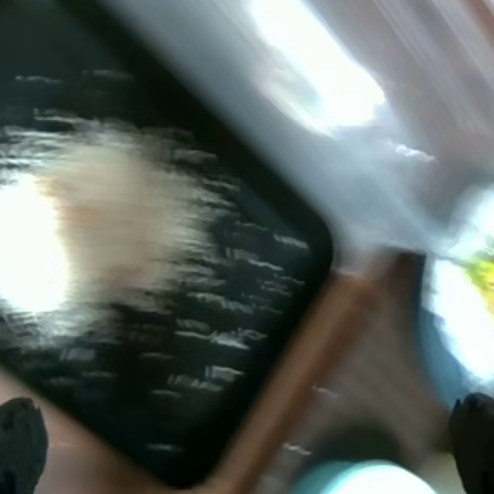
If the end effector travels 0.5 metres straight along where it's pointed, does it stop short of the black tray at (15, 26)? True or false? False
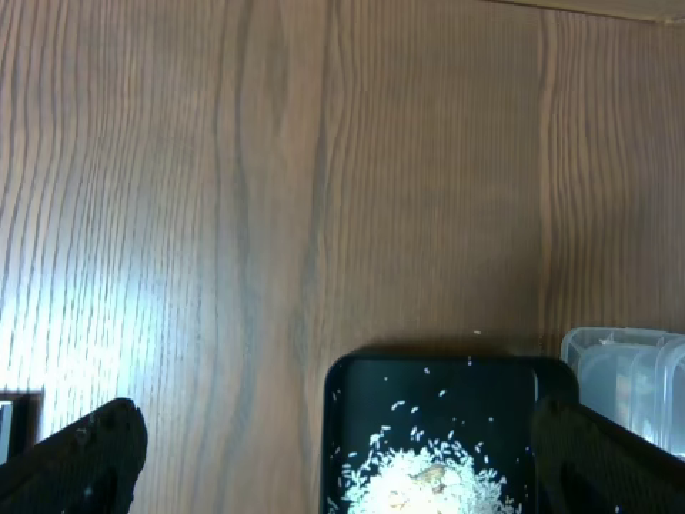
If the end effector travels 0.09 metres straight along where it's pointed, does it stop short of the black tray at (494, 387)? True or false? True
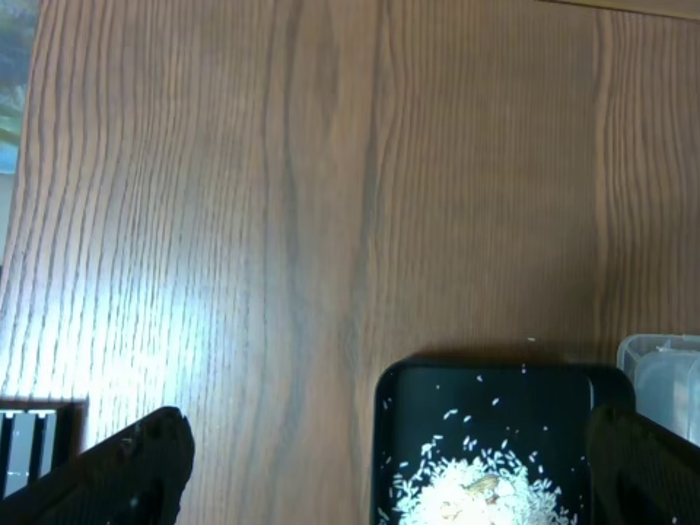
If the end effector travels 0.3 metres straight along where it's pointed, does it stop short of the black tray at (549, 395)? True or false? False
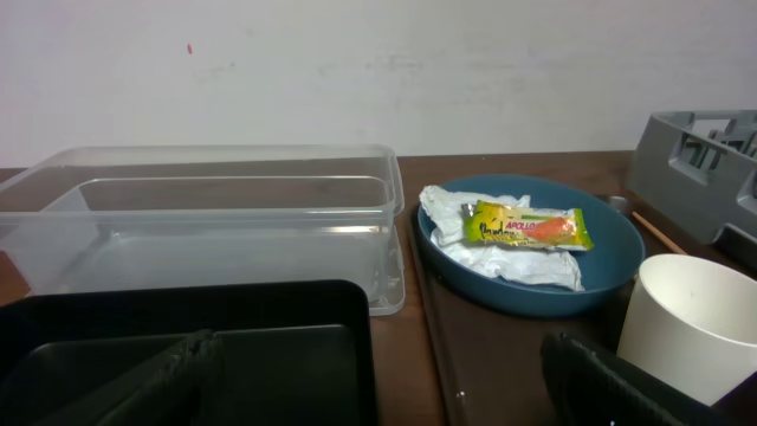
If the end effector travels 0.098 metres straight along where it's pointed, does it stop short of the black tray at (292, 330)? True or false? True
